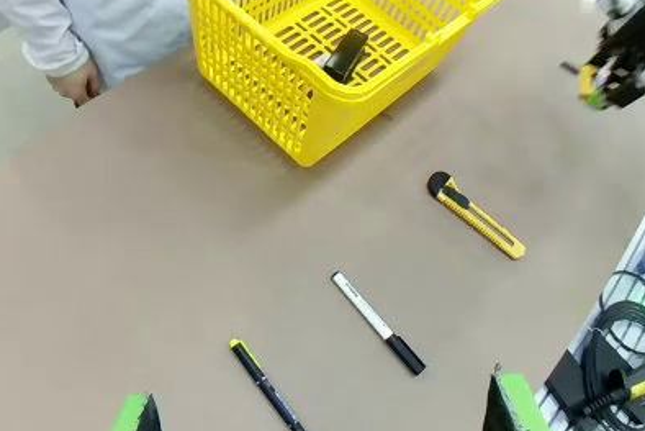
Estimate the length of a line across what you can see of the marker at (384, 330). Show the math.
Actual size ≈ 13.7 cm
Edge pixels: (334, 272), (420, 371)
Size in the image = √((420 - 334)² + (371 - 272)²) = 131 px
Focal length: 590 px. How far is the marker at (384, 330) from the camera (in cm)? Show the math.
Distance from the camera = focal length · actual size / size in the image = 590 · 13.7 / 131 = 61.7 cm
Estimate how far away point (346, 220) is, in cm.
65.6
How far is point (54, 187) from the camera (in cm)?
61.2
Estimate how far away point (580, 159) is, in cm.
76.9
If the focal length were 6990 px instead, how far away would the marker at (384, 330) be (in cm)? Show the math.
Distance from the camera = focal length · actual size / size in the image = 6990 · 13.7 / 131 = 731.0 cm
